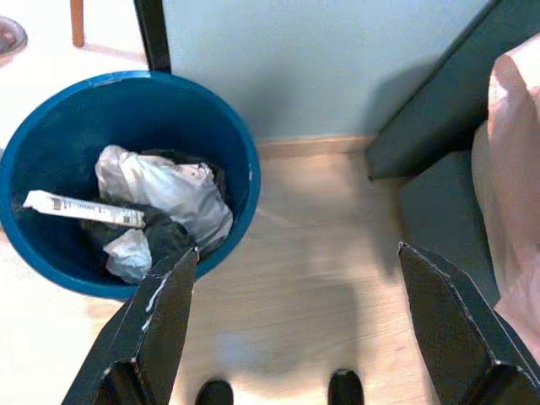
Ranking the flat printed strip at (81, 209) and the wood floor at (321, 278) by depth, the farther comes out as the wood floor.
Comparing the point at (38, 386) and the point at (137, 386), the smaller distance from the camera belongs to the point at (137, 386).
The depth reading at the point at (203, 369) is six hundred fifty millimetres.
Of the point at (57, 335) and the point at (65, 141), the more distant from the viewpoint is the point at (57, 335).
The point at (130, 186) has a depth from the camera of five hundred fifty millimetres.
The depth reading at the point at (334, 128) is seven hundred sixty-four millimetres.
